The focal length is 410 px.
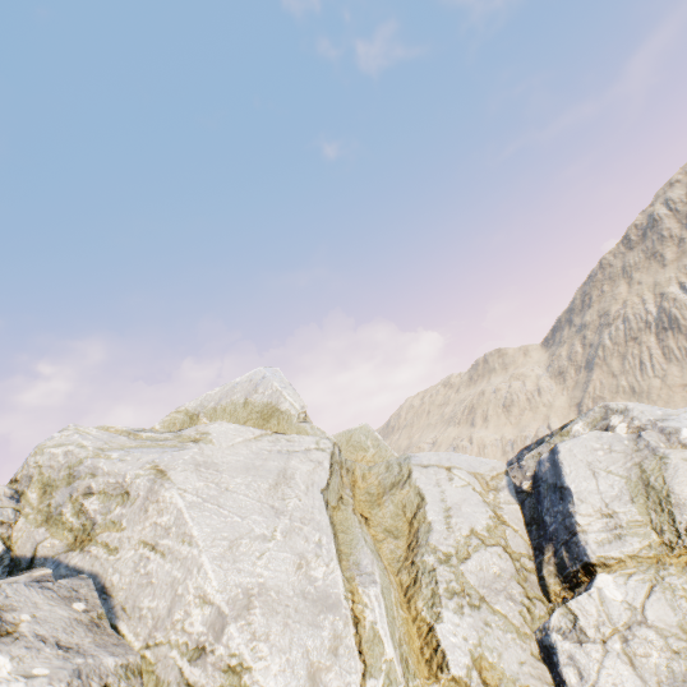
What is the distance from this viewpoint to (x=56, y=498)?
8637mm

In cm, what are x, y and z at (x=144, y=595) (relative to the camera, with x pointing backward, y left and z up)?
(-644, 308, -394)

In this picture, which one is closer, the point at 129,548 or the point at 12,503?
the point at 129,548

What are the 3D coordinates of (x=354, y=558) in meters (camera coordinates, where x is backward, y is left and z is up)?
(-7.87, -0.22, -4.16)

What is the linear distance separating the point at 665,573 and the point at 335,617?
18.7 ft

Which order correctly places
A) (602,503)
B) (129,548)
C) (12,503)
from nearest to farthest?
(129,548) → (602,503) → (12,503)

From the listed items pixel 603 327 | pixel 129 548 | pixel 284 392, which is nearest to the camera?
pixel 129 548

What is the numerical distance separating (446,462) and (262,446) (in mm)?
5198

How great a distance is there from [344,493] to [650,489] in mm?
6515

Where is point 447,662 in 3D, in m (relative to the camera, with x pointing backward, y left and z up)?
(-6.50, -1.67, -5.12)

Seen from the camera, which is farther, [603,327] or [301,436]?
[603,327]

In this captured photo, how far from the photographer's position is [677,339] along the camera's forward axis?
190 feet

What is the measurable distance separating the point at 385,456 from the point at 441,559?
8597mm

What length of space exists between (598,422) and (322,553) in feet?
25.9

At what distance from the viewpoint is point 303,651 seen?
5.67 metres

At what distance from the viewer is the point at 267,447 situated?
9802 millimetres

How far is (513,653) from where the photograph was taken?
22.8ft

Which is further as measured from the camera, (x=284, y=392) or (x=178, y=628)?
(x=284, y=392)

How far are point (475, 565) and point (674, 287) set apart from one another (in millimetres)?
77113

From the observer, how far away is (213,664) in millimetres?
5459

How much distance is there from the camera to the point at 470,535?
30.0 feet

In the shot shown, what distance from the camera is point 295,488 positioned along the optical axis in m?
8.78

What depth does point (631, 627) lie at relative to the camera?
6.46 meters
